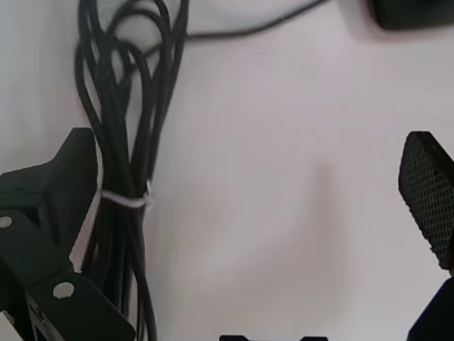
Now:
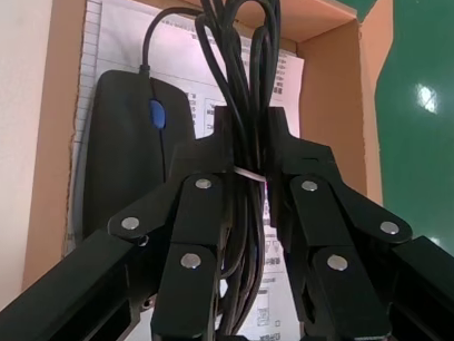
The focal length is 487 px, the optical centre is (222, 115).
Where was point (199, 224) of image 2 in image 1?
on the gripper
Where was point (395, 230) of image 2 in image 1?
on the gripper
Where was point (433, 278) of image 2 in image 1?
on the gripper
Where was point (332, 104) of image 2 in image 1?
out of view
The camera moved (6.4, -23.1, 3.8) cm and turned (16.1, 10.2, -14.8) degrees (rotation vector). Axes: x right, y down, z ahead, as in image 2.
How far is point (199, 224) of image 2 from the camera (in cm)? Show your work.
Same point in image 1: it moves with the camera, so can't triangulate
Estimated depth ≈ 9.8 cm
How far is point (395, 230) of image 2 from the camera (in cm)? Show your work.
Same point in image 1: it moves with the camera, so can't triangulate
Estimated depth ≈ 9.8 cm
